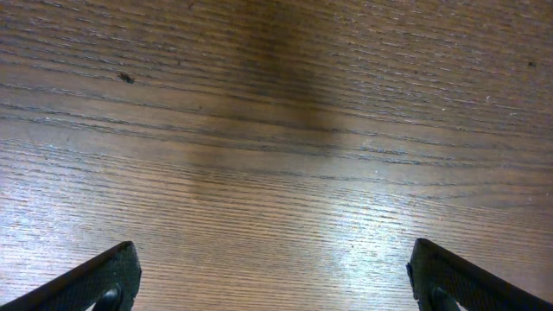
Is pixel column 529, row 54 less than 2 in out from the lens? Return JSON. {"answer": false}
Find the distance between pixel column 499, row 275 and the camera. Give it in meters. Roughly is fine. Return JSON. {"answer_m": 0.16}
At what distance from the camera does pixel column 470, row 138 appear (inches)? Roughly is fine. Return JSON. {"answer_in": 5}
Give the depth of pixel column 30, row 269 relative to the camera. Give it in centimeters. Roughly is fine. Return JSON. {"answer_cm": 12}
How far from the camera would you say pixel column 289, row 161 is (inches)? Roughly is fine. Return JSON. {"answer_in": 5}
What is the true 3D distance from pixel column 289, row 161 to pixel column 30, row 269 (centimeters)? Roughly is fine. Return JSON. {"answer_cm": 12}
